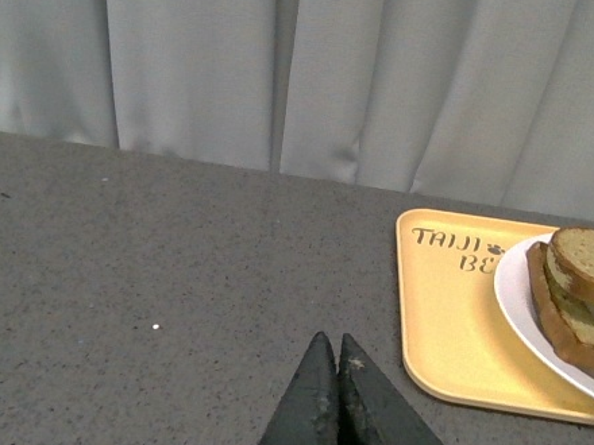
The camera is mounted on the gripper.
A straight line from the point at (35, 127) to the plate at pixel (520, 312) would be 53 cm long.
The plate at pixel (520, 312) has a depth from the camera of 40 cm.
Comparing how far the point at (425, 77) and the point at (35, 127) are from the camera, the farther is the point at (35, 127).
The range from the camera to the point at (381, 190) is 59 cm.
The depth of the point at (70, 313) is 39 cm.
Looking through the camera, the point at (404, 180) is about 58 cm away.
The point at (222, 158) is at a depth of 59 cm.
